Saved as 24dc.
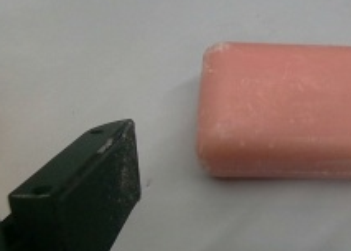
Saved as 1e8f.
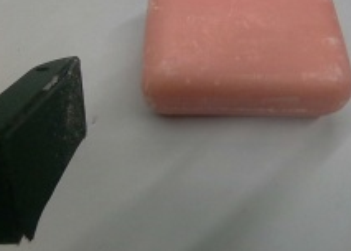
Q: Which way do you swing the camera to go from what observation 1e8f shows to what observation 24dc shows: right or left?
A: left
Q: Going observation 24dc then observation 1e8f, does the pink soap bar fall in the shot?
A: no
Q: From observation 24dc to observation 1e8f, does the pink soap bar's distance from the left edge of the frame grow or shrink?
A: shrink
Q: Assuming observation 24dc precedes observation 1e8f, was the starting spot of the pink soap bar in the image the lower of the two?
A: yes
